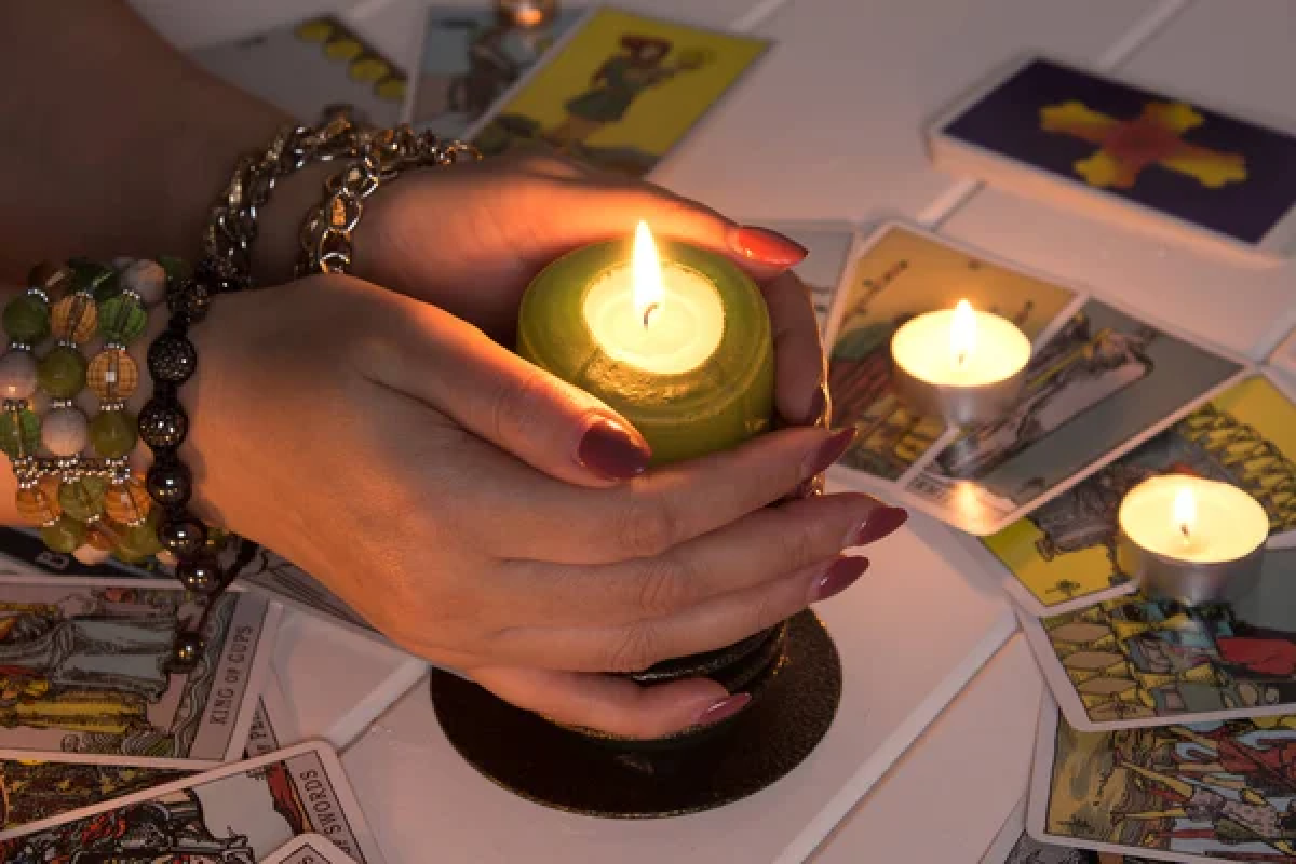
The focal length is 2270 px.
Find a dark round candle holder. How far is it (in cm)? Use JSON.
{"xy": [675, 759], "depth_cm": 52.8}
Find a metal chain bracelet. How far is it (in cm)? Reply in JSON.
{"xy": [363, 184], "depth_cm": 59.1}
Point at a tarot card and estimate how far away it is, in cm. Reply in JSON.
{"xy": [1070, 415], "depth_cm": 61.1}
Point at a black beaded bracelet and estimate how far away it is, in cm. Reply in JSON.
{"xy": [169, 461], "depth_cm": 53.1}
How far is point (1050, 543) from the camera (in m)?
0.58
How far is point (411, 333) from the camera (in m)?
0.50
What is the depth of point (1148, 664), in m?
0.55
